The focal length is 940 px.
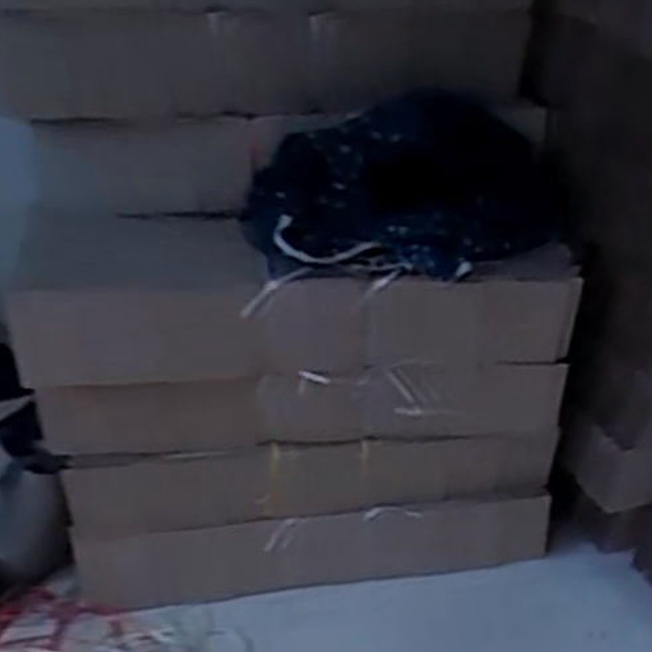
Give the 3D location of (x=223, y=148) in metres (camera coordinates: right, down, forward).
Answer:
(-0.137, -0.242, 1.403)

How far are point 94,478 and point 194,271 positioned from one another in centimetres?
32.8

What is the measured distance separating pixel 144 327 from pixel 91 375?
0.322 feet

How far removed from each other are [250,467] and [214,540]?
0.141 meters

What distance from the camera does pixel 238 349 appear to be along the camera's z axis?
4.156ft

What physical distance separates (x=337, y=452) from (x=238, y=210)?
14.77 inches

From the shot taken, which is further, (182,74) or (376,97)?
(376,97)

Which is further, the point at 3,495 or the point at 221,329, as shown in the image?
the point at 3,495

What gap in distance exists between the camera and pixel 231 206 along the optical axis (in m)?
1.421

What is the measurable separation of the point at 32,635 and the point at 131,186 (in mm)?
655

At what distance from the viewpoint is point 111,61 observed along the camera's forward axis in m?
1.295

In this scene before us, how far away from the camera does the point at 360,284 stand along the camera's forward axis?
4.094ft

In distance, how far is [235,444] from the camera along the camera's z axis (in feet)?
4.462

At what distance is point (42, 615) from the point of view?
1.410 m

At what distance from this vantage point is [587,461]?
1.436m

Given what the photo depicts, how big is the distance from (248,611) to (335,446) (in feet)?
0.951

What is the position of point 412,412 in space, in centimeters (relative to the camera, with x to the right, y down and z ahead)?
(12.4, 12.5, 133.8)

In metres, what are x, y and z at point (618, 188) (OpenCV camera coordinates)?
(0.411, -0.193, 1.315)

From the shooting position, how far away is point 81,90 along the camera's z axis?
4.381 feet

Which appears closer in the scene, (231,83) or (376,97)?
(231,83)

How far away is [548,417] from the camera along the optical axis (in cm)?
139.1
